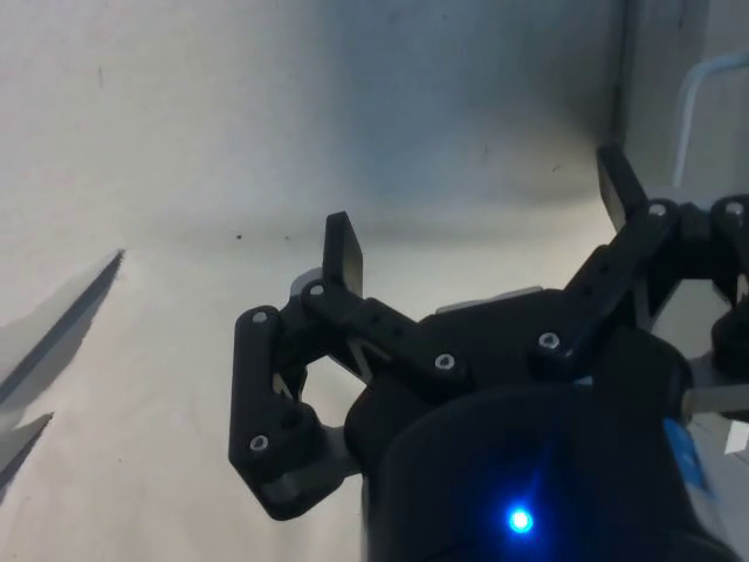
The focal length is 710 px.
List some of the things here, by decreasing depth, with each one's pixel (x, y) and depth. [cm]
gray pointed object: [35, 348]; 42.3 cm
white cable: [699, 73]; 26.8 cm

